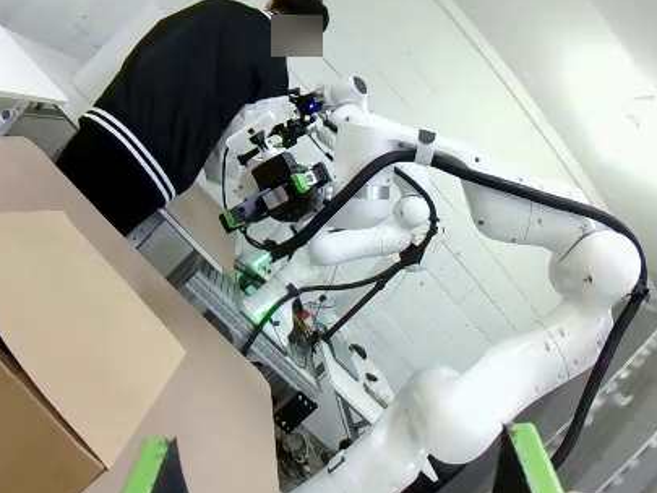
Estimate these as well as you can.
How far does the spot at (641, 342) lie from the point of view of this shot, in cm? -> About 355.5 centimetres
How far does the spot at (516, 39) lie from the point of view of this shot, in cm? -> About 289.4 centimetres
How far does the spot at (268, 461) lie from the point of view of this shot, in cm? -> About 72.3 centimetres
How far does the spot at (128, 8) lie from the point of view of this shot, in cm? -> About 295.0 centimetres
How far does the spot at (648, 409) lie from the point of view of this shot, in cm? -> About 307.2 centimetres
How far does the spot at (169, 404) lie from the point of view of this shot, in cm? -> About 61.8 centimetres
